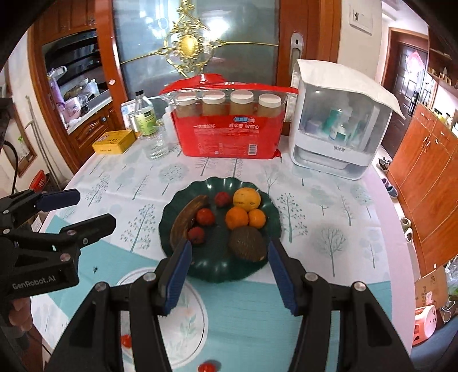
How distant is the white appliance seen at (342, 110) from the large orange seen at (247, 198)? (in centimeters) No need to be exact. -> 32 centimeters
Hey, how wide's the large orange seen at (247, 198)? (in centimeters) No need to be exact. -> 5 centimeters
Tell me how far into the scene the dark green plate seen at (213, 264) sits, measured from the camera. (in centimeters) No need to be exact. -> 29 centimeters
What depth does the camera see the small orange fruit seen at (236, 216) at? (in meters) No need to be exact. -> 0.32 meters
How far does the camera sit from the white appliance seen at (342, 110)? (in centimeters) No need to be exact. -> 32 centimeters
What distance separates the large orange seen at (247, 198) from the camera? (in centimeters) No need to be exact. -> 34 centimeters
